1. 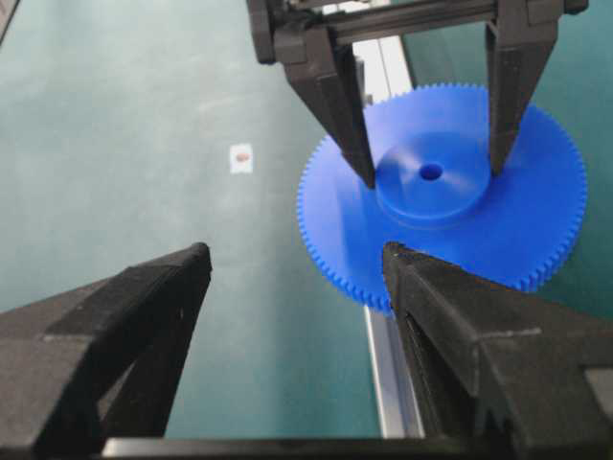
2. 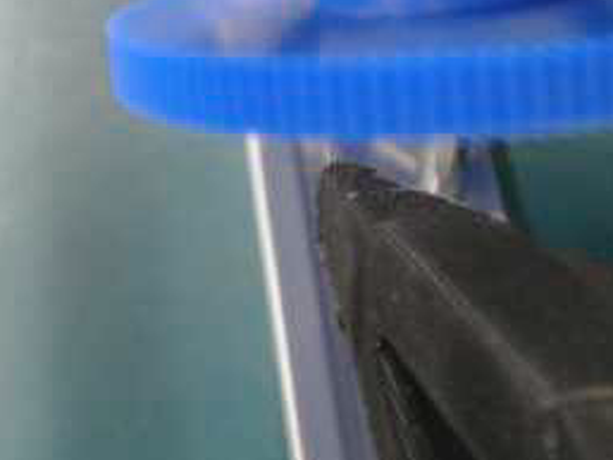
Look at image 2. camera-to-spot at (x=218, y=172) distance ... 42.0 centimetres.
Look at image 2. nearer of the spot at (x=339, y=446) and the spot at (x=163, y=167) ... The spot at (x=339, y=446).
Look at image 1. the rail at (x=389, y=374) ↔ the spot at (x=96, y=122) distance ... 34.0 centimetres.
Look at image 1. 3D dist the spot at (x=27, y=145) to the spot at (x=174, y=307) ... 46.4 centimetres.
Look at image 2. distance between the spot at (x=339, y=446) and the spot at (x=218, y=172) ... 9.1 centimetres.
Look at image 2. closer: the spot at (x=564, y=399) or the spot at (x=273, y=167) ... The spot at (x=564, y=399).
